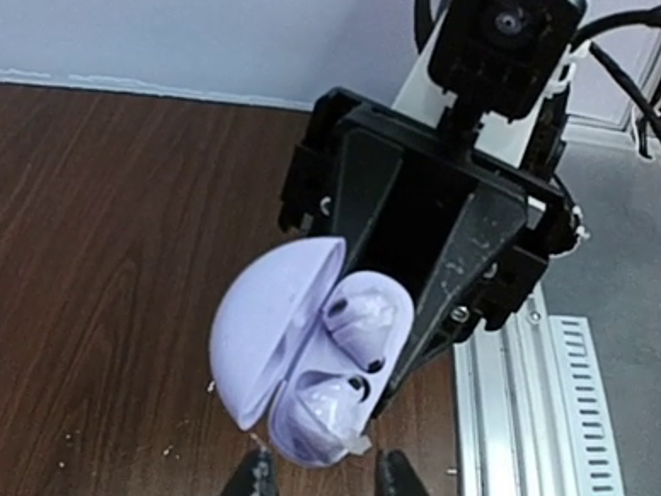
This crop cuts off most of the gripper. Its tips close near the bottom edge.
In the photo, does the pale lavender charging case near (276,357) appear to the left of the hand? yes
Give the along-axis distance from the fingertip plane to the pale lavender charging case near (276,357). 25 millimetres in the pointing direction.
